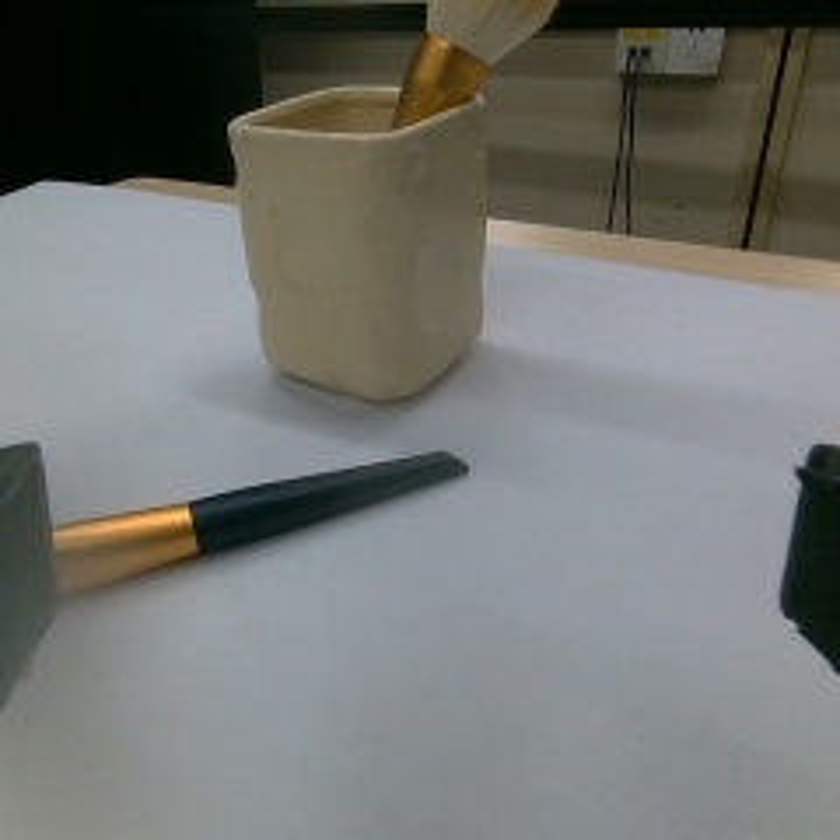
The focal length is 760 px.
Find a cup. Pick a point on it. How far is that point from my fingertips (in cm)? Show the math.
Where the fingertips would meet: at (409, 463), depth ≈ 11.2 cm
Cup: at (362, 243), depth ≈ 27.0 cm
Forward = object depth - fingertip depth = 27.0 - 11.2 = 15.8 cm
Right of the fingertips ≈ -0.4 cm
Down from the fingertips ≈ -6.9 cm
Straight-line distance = sqrt(forward^2 + right^2 + down^2) = sqrt(15.8^2 + (-0.4)^2 + (-6.9)^2) = 17.2 cm
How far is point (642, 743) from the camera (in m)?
0.179
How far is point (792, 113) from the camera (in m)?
1.255
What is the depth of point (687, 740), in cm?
17.8
